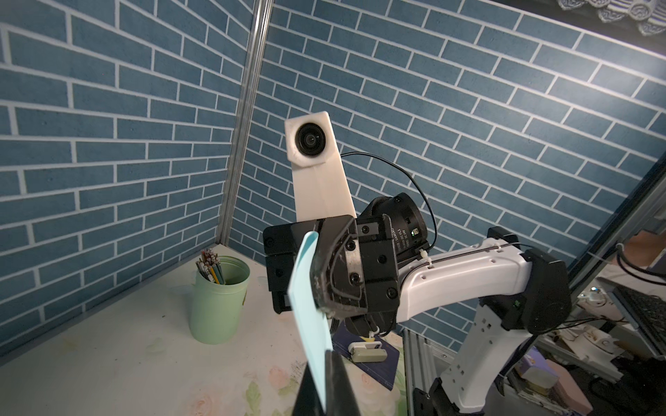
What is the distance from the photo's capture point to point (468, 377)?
39.9 cm

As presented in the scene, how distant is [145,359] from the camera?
450 millimetres

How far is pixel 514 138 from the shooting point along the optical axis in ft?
1.848

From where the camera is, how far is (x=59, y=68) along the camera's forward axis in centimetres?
33.1

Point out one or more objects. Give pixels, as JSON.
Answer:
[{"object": "paper", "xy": [307, 299]}]

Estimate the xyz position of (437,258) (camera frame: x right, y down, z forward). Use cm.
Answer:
(14.5, 4.3, 30.2)

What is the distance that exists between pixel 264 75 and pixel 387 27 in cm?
35.4

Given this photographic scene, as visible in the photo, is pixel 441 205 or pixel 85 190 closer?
pixel 85 190

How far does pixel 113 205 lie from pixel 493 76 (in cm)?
87.0

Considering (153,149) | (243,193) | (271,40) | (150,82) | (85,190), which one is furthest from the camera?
(243,193)

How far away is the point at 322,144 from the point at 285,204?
2.103 feet

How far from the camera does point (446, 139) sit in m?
0.602

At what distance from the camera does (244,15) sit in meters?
0.594

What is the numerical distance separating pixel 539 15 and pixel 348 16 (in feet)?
1.352

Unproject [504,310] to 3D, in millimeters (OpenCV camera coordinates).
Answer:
(267, 122, 347)

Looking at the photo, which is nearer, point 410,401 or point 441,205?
point 410,401

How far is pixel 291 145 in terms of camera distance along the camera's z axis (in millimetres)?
152

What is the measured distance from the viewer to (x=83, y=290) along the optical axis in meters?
0.482
